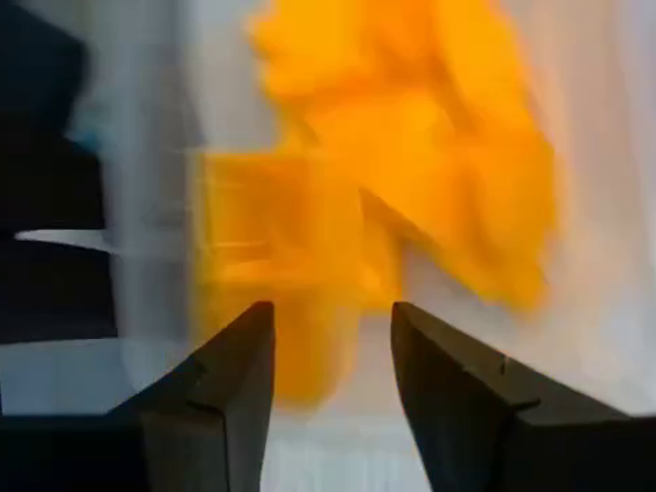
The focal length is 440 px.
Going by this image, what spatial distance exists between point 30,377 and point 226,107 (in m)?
1.668

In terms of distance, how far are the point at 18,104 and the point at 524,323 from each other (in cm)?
98.3

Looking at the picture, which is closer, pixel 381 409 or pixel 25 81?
pixel 381 409

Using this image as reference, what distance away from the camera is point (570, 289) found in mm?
260

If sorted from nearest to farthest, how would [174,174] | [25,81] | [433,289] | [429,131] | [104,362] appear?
[429,131]
[433,289]
[174,174]
[25,81]
[104,362]

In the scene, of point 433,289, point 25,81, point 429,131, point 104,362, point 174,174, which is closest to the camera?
point 429,131

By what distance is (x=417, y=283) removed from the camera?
0.285 meters

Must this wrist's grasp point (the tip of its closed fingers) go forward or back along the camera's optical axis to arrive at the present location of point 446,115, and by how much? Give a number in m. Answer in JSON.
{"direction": "forward", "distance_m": 0.135}

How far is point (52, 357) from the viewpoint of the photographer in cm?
149.5

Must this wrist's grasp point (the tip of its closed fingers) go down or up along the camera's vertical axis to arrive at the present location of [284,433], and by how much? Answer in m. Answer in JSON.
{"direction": "down", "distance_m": 0.118}

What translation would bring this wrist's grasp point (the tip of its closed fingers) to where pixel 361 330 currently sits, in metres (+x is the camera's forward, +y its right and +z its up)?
(0.190, 0.021, -0.038)

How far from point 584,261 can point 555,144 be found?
0.068 metres

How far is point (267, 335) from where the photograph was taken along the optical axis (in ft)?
0.270

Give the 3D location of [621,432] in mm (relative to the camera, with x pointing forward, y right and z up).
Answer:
(41, 26, -17)

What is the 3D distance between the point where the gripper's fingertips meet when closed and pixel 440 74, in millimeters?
182

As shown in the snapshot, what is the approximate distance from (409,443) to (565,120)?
21.6cm

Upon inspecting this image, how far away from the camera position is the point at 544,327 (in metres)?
0.264

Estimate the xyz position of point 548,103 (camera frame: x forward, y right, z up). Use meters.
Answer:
(0.264, 0.126, 0.082)

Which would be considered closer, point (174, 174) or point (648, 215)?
point (648, 215)

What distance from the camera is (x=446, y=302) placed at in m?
0.282

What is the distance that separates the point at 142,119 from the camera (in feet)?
1.202

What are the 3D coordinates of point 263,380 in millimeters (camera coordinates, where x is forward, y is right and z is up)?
(80, -12, -25)

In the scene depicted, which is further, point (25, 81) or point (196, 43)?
point (25, 81)

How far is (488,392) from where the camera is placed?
2.49 inches

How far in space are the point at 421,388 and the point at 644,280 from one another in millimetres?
222

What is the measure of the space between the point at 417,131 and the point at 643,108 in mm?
119

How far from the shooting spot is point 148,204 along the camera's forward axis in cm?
34.9
